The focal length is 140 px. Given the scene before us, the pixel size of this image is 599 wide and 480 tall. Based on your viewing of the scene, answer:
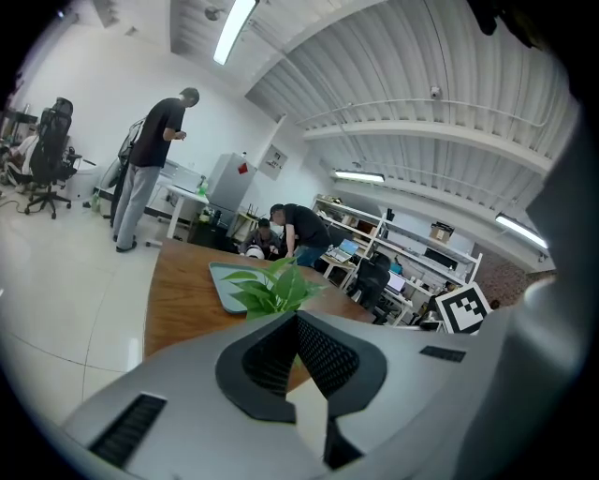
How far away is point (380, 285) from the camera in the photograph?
1.38m

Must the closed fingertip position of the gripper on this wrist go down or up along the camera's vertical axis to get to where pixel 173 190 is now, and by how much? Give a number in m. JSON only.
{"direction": "up", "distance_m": 0.580}

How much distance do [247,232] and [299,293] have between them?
2.60 meters

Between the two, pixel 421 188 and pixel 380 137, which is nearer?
pixel 380 137

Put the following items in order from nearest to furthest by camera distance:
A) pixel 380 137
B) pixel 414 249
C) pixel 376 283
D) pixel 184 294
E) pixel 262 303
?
pixel 262 303
pixel 184 294
pixel 376 283
pixel 380 137
pixel 414 249

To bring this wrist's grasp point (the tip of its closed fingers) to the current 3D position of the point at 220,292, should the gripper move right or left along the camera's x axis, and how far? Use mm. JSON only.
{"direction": "left", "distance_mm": 237}

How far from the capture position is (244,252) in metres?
2.02

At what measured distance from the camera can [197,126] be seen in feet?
5.44

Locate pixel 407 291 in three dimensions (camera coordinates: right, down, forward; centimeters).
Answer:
(299.1, 143.4, 316.4)

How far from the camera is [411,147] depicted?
1.70 m

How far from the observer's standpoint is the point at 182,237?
1.83 metres

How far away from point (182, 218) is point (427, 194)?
4834mm

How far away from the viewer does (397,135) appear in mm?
1649

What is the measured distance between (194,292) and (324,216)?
12.071 feet

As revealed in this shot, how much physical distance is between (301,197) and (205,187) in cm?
240.4

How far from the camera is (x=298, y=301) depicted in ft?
0.79

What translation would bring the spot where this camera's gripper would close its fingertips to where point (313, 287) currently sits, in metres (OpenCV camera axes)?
(0.022, 0.042, 0.157)

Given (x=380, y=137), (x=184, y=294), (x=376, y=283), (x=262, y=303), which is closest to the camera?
(x=262, y=303)

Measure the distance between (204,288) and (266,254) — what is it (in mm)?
1823

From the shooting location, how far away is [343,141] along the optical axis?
2.48 m

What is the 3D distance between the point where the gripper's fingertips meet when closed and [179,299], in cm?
34.0

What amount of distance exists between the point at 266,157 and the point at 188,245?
2603 millimetres

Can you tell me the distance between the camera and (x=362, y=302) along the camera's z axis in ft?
5.08

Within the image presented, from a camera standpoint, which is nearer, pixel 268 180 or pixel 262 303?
pixel 262 303

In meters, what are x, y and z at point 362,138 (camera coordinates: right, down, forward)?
(1.190, -1.846, 2.149)

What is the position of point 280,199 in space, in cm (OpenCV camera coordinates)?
(-39.9, -89.2, 312.0)

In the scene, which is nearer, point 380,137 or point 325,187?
point 380,137
